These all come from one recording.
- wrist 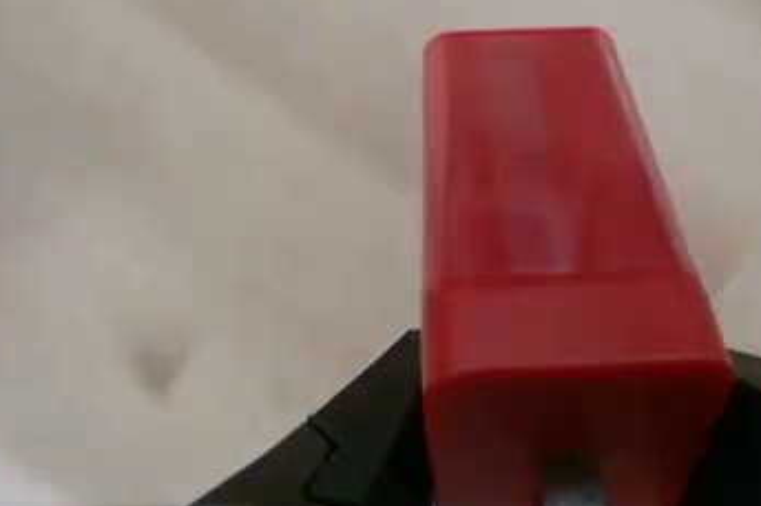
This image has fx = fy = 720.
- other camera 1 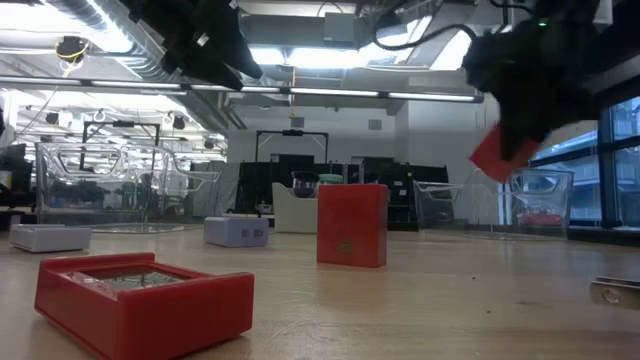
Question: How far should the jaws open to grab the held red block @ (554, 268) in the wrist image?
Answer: 29 mm

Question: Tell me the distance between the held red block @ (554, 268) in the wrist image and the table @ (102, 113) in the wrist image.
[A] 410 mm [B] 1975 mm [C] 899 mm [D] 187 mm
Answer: [D] 187 mm

